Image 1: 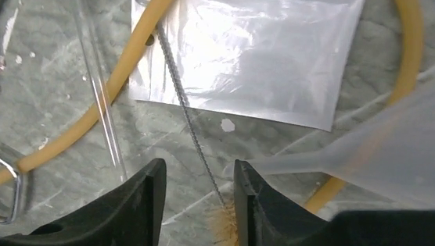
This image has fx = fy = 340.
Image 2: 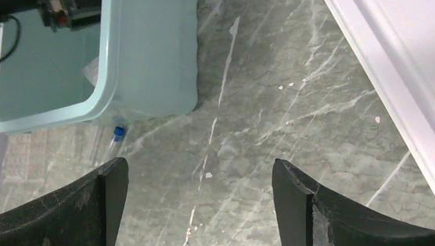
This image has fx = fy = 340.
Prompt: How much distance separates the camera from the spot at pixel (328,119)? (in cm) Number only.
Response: 30.0

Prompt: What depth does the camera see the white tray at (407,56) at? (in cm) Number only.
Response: 25.7

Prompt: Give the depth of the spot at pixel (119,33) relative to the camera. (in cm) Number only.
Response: 27.0

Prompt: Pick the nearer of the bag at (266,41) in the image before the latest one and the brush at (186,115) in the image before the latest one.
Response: bag

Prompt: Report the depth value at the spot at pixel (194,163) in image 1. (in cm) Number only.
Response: 17.9

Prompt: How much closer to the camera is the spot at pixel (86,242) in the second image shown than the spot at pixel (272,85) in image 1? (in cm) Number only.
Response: 5.6

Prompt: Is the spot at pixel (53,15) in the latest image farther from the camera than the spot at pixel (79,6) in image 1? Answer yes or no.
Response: yes

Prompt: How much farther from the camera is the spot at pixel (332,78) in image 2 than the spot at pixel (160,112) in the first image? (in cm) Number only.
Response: 13.2

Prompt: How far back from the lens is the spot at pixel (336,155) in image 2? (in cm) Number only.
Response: 29.2

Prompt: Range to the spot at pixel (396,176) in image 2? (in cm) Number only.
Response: 26.4

